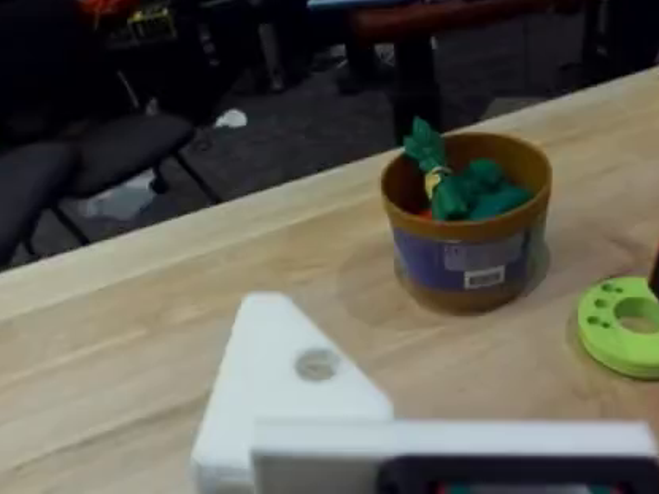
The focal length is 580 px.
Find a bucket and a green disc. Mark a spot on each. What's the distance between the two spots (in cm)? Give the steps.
Bucket: at (466, 261), depth ~ 43.5 cm
Green disc: at (632, 337), depth ~ 40.8 cm
Offset across the image ~ 12.5 cm
Depth offset = 43.5 - 40.8 = 2.7 cm
Straight-line distance = sqrt(offset across the image**2 + depth offset**2) = sqrt(12.5**2 + 2.7**2) = 12.8 cm
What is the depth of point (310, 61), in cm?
348.9
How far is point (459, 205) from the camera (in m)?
0.461
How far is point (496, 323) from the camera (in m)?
0.465
